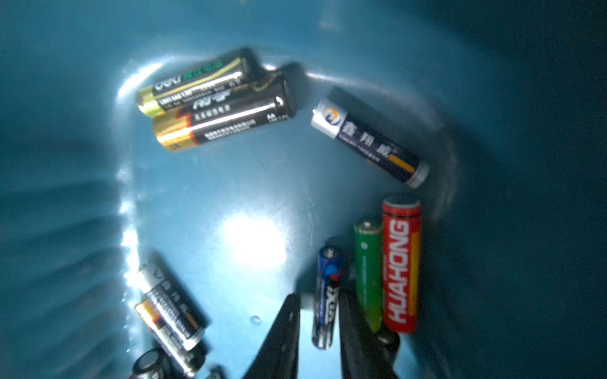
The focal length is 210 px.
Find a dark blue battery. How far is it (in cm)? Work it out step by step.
Pixel: (326, 288)
Endpoints: (321, 350), (331, 246)
Span in pixels = sqrt((331 - 321)^2 + (350 - 246)^2) = 104 px
Real span: about 4.4 cm
Distance = focal length * real span / span in pixels = 210 * 4.4 / 104 = 8.9 cm
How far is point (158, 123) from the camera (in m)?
0.074
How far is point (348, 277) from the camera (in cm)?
9.1
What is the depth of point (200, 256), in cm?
9.7
